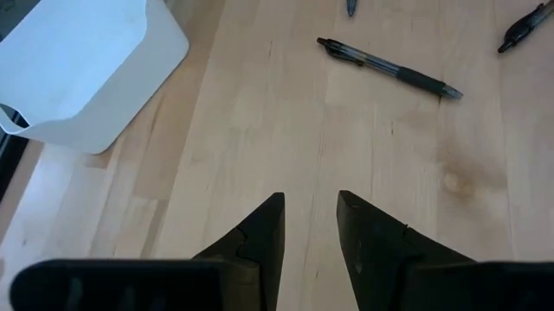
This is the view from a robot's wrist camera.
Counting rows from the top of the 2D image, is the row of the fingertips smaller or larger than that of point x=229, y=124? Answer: Larger
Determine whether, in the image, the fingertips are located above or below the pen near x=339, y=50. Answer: Below
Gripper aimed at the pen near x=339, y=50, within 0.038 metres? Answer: No
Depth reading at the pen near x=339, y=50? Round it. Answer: 0.27 metres
